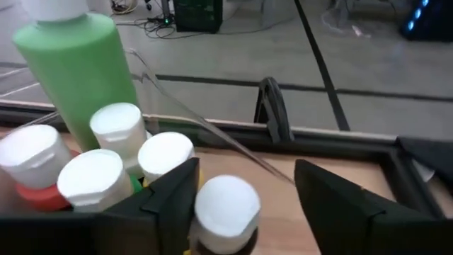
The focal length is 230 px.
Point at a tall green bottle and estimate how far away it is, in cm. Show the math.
Pixel: (78, 64)
Edge pixels: (41, 85), (119, 36)
Size in the image = sqrt((119 - 41)^2 + (85 - 36)^2) = 92 px
Physical size ≈ 4.9 cm
Depth = focal length * physical size / size in the image = 230 * 4.9 / 92 = 12.2 cm
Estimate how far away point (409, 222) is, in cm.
4.8
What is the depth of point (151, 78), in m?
1.89
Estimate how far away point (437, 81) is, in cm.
195.1
